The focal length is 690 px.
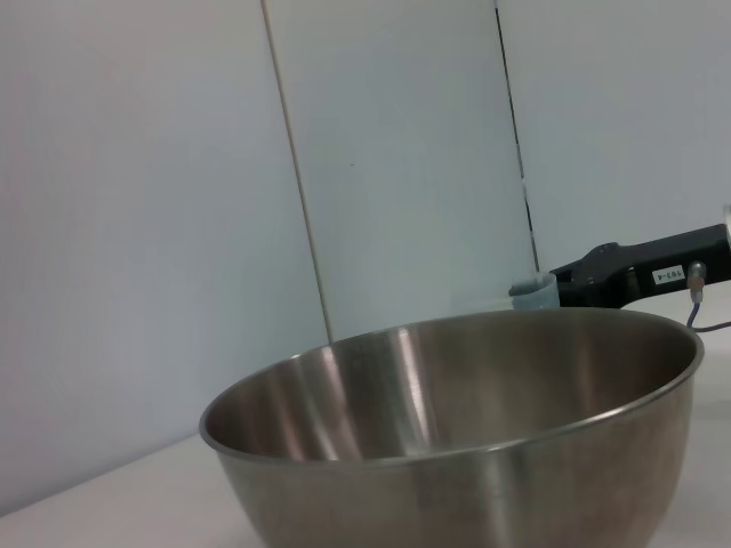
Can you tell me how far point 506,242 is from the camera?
86.7 cm

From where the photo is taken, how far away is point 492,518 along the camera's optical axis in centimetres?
20.6

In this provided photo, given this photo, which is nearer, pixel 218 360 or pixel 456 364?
pixel 456 364

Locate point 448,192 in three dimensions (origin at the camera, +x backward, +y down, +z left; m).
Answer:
(-0.795, -0.097, -0.103)

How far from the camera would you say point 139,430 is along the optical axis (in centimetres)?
56.6

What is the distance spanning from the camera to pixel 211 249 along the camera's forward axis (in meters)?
0.601

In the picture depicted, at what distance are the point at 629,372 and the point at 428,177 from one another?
0.490 meters

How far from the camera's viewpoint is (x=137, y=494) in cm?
48.6

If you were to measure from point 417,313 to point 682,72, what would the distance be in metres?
0.373

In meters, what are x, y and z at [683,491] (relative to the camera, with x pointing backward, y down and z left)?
(-0.341, 0.104, -0.158)

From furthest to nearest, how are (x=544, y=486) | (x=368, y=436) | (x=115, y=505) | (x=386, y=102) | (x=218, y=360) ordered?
(x=386, y=102)
(x=218, y=360)
(x=115, y=505)
(x=368, y=436)
(x=544, y=486)

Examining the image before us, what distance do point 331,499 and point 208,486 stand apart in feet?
0.940

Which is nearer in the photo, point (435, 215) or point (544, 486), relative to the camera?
point (544, 486)

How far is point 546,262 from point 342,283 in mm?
332

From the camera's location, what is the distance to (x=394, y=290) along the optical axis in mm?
744

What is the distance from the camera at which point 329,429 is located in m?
0.362

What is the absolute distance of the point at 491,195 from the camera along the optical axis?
2.775 ft
